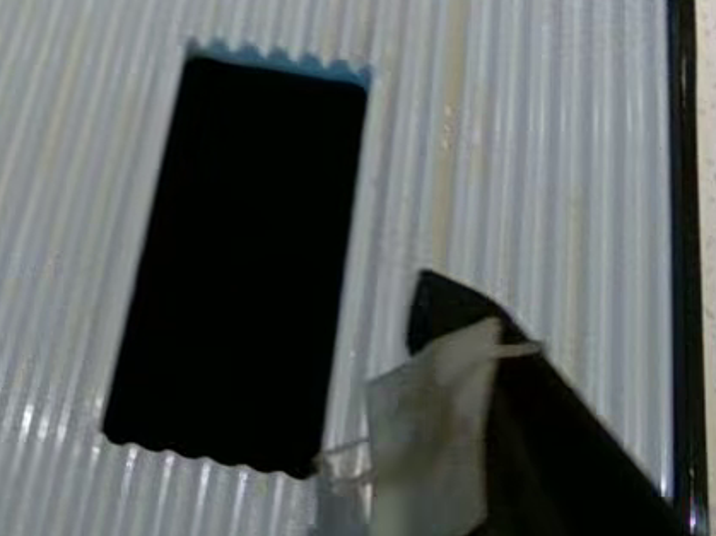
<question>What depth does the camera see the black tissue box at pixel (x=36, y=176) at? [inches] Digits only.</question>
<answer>6.5</answer>
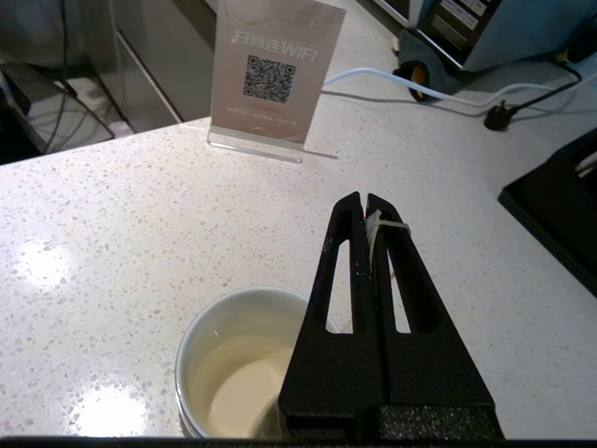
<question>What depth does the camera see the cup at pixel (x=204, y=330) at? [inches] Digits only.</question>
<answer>8.6</answer>
